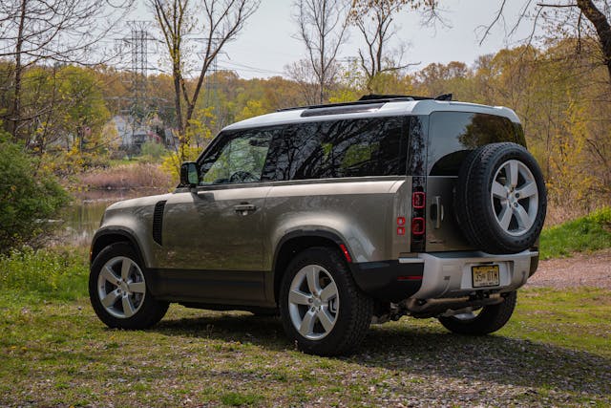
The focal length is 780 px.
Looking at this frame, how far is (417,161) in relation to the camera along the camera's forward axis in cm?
599

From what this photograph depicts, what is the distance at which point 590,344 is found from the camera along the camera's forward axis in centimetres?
740

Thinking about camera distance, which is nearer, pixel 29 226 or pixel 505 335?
pixel 505 335

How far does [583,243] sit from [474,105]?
12.7 meters

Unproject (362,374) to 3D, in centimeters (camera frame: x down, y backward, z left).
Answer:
(121, -559, -40)

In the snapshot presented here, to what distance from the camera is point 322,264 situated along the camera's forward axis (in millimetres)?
6293

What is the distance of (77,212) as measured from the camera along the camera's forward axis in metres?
33.8

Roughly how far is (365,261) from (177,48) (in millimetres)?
21718

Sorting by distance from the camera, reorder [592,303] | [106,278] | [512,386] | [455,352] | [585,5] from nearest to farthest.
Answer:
[512,386] < [455,352] < [106,278] < [592,303] < [585,5]

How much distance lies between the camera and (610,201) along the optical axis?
2261 centimetres

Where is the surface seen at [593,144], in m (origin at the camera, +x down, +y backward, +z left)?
(-1.94, -25.70, -9.44)

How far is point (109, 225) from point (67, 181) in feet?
39.4

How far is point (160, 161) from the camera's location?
60.8 m

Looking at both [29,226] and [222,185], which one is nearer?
[222,185]

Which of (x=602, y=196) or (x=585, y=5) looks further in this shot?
(x=602, y=196)

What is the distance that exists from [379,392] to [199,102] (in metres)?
70.6

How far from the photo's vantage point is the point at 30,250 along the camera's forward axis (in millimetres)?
15578

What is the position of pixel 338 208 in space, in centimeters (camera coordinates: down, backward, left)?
(4, -622, -26)

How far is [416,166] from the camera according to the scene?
19.6 ft

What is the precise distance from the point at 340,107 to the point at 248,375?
8.01 ft

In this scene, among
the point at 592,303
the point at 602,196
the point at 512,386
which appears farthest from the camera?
the point at 602,196

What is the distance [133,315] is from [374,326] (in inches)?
98.4

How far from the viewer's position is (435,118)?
6160 mm
